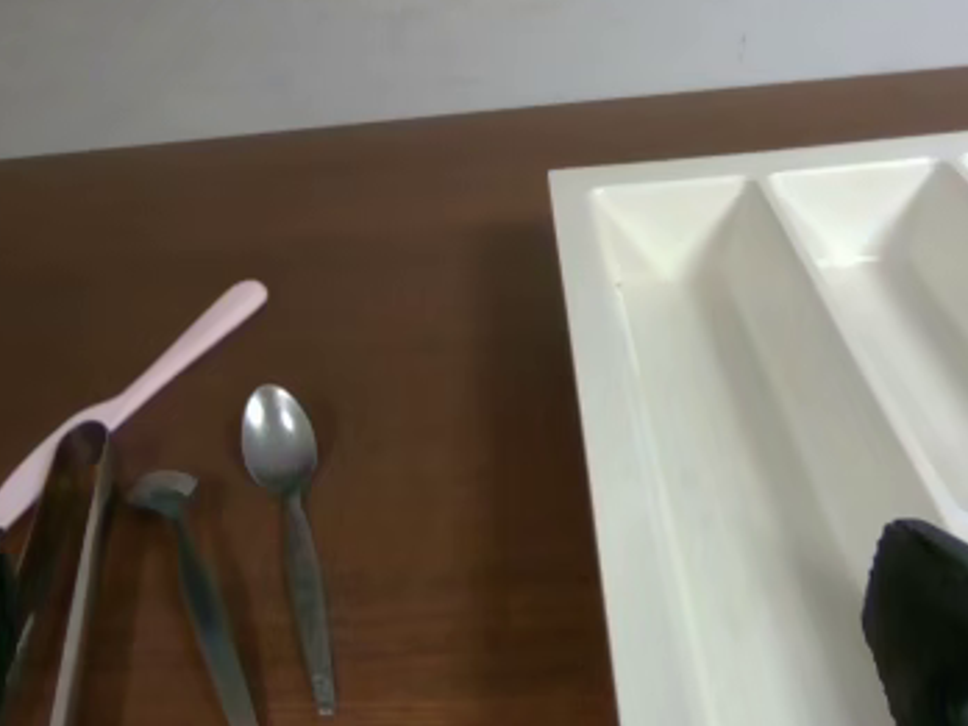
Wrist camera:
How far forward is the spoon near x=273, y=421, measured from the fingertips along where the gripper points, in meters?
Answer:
0.200 meters more.
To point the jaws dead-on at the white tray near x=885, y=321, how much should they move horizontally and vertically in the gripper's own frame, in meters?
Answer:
To center the white tray near x=885, y=321 on the tool axis, the gripper moves 0.185 meters right and 0.121 meters down.
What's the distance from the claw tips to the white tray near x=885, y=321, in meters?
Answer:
The fingertips are 0.341 meters from the white tray near x=885, y=321.
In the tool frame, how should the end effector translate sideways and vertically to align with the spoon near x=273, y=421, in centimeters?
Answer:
In gripper coordinates, pointing the fingers straight at the spoon near x=273, y=421 calls for a shift of 6.4 centimeters left and 12.8 centimeters down.
